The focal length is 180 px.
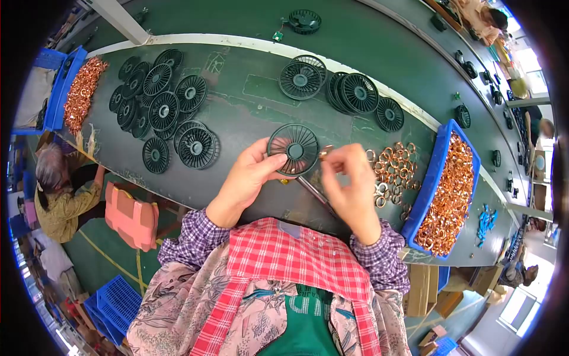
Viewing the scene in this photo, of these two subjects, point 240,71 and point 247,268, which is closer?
point 247,268

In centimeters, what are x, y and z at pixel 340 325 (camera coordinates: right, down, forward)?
(6.7, 18.0, 17.2)

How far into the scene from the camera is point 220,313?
151mm

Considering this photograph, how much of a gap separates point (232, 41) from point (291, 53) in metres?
0.16

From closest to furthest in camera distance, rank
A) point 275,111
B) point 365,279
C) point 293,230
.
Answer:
point 365,279, point 293,230, point 275,111

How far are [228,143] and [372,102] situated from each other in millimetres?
323

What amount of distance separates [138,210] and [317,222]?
0.71 metres

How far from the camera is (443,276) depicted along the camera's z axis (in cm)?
69.8

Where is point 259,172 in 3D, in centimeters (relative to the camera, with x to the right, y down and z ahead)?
(-4.2, -1.5, 26.8)

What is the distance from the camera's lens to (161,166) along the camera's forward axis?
0.36m

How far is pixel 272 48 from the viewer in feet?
1.15

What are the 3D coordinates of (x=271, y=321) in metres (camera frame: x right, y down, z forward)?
(-0.018, 0.152, 0.159)

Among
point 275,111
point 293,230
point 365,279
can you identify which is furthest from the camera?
point 275,111

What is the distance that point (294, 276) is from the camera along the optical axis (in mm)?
212

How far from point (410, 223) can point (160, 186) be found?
643mm

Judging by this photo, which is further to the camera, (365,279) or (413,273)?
(413,273)

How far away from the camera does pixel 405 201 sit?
411mm

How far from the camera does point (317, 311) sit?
18.6 centimetres

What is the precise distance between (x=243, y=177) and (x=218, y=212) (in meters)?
0.07

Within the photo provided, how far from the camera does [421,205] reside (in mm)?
374

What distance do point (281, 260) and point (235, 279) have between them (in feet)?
0.23

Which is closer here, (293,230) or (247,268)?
(247,268)

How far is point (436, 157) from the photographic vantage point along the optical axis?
0.38 metres
